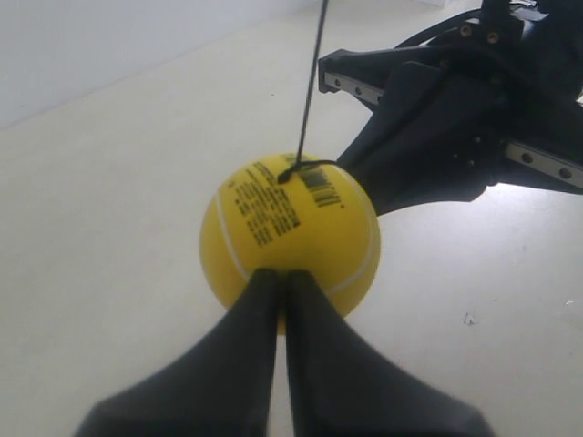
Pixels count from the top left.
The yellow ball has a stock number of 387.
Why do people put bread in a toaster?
They do it to make the bread warm, brown and crisp.
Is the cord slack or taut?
The visible part of the cord looks straight and taut.
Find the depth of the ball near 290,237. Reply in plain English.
The ball near 290,237 sits about 132 millimeters away.
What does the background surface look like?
It is a plain, smooth, pale off-white surface.
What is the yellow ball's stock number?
387
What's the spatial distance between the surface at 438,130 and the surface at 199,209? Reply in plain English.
About 265 millimeters apart.
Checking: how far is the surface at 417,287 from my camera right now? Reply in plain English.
That's 350 millimeters.
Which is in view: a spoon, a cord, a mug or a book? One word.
Cord
